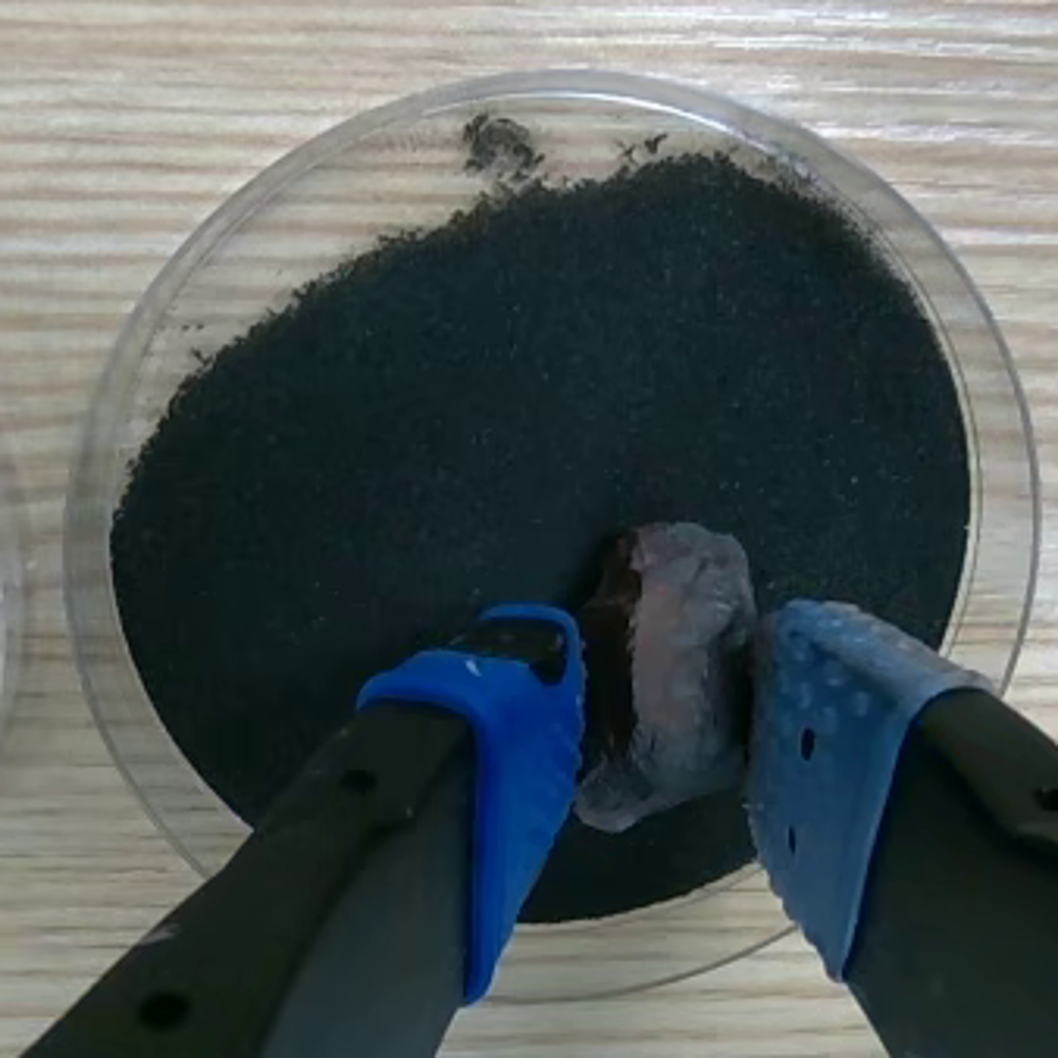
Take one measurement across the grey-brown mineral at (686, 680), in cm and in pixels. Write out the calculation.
Actual size ≈ 1.9 cm
Edges: (590, 677), (750, 682)
Size in the image = √((750 − 590)² + (682 − 677)²) = 160 px
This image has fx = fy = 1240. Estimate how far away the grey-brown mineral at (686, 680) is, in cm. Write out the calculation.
Distance = focal length × actual size ÷ size in the image = 1240 × 1.9 ÷ 160 = 14.7 cm
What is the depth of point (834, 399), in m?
0.117
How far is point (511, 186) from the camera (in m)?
0.110
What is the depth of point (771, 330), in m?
0.115
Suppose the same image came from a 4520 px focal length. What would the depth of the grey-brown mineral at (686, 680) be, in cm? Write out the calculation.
Distance = focal length × actual size ÷ size in the image = 4520 × 1.9 ÷ 160 = 53.7 cm
